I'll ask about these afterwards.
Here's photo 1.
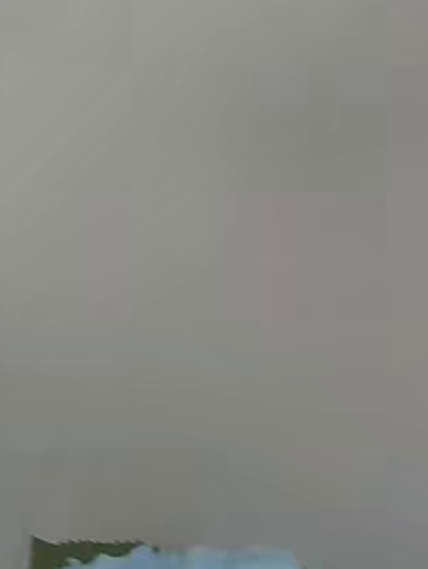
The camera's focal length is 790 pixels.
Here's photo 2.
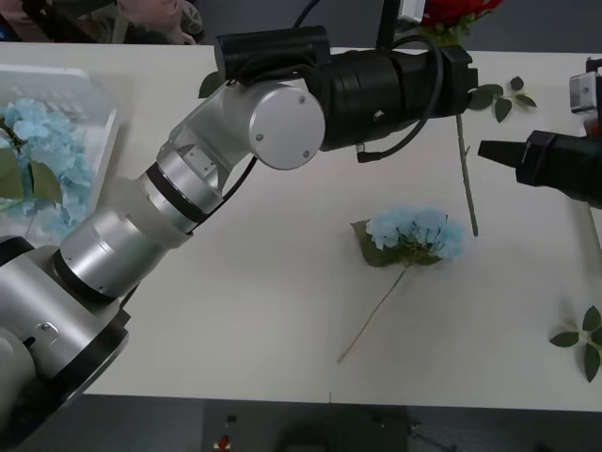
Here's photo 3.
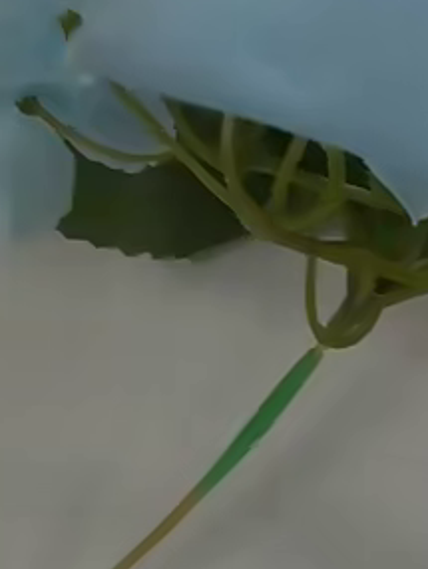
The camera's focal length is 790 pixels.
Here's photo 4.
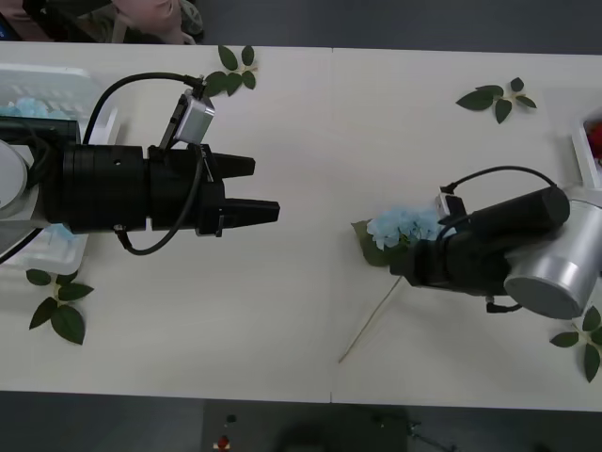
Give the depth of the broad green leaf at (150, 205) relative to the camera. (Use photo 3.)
16.5 cm
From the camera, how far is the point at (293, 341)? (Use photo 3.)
16.9 cm
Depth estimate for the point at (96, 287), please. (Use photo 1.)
40.2 cm
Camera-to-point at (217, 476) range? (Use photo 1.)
33.5 cm
